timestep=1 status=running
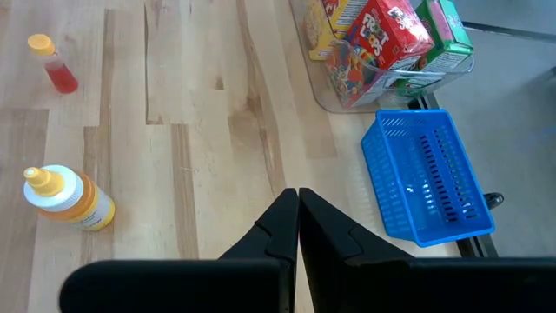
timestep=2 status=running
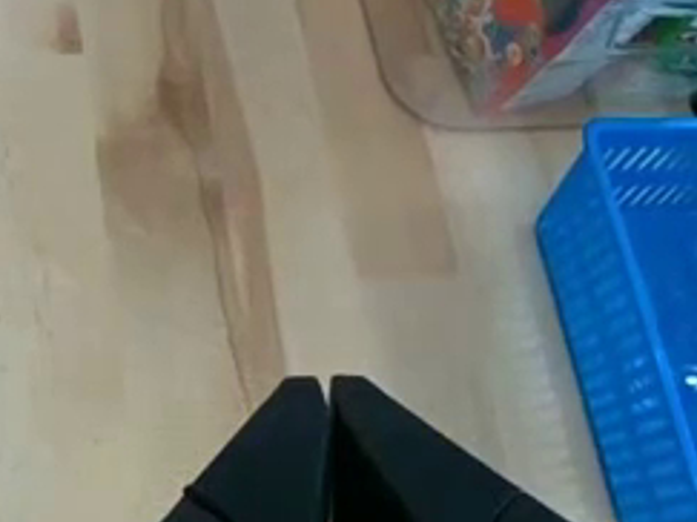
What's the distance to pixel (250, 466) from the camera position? Pixel (250, 466) has a depth from the camera of 8 centimeters.
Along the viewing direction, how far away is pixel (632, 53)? The range from the camera to pixel (632, 53) is 36 centimeters.
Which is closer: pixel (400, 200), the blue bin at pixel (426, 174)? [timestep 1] The nearer to the camera, of pixel (400, 200) and the blue bin at pixel (426, 174), is pixel (400, 200).
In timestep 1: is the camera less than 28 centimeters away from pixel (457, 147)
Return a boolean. False
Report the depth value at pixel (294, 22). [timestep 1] Pixel (294, 22) appears at a camera distance of 42 centimeters.
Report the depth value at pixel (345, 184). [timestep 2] Pixel (345, 184) is at a depth of 36 centimeters.
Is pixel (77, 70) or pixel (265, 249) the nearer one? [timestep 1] When pixel (77, 70) and pixel (265, 249) are compared by distance to the camera, the closer is pixel (265, 249).
